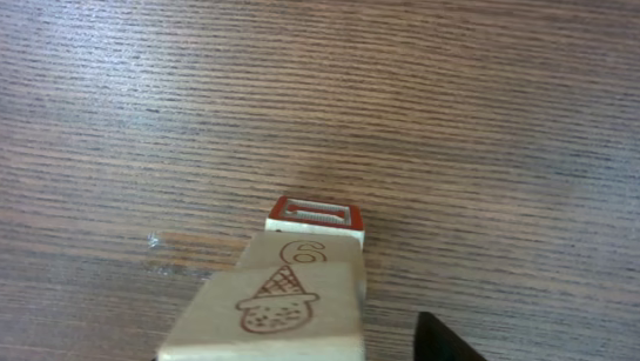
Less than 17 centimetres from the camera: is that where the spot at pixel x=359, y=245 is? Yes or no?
yes
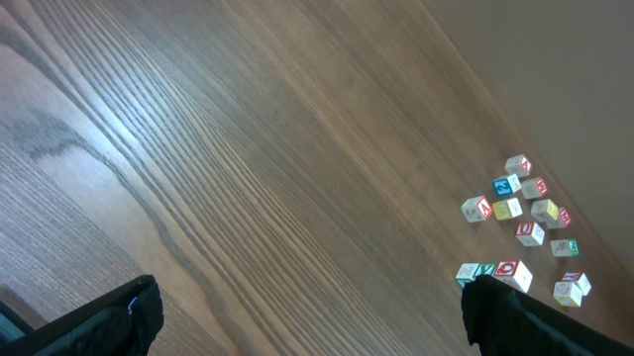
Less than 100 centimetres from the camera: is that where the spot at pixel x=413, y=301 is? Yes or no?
yes
